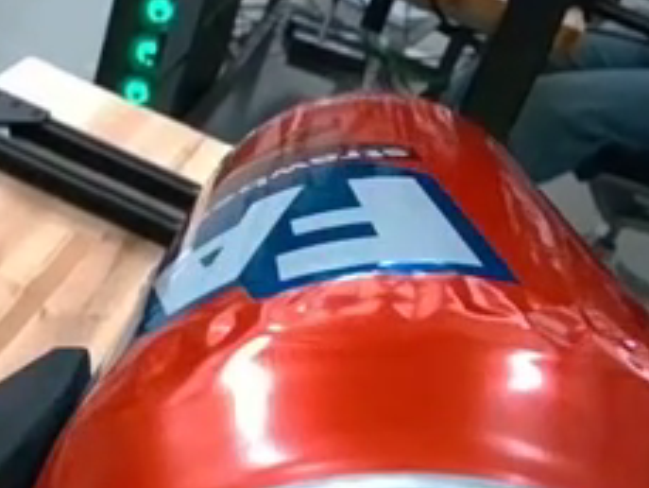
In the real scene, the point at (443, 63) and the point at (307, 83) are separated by 42 cm, point to point.
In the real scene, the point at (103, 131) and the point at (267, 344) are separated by 78 cm, point to point.
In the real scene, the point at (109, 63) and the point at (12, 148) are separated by 163 cm, point to point.
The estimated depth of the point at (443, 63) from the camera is 279 cm.
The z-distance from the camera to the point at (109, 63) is 228 cm.
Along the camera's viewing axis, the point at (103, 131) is 81 cm out.
